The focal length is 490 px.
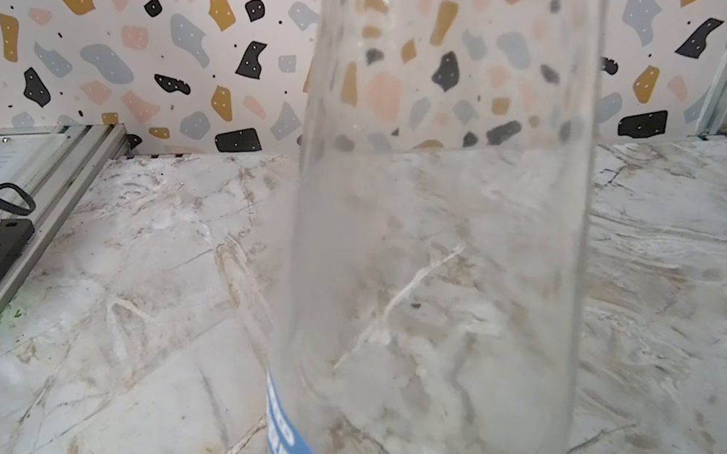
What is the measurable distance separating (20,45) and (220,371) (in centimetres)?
48.2

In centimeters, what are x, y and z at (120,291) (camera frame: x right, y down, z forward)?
(-18.9, 4.6, 35.7)

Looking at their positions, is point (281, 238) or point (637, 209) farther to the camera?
point (637, 209)

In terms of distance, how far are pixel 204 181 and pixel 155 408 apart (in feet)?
0.864

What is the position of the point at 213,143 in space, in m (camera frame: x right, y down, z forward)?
(-0.196, -0.100, 0.618)

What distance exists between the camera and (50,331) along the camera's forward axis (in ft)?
1.050

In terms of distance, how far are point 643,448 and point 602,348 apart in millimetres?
67

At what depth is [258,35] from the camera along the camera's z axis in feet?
1.843

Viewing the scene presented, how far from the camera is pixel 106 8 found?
1.732ft

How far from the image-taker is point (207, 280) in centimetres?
36.9

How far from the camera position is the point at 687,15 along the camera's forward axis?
59.8cm

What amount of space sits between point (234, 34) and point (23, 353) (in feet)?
1.280

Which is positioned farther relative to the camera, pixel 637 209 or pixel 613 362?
pixel 637 209

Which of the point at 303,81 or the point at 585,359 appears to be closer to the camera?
the point at 585,359

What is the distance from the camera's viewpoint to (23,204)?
1.446 ft

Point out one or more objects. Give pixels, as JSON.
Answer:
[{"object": "bottle", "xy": [443, 198]}]

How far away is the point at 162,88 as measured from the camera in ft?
1.896

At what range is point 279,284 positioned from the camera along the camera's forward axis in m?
0.370
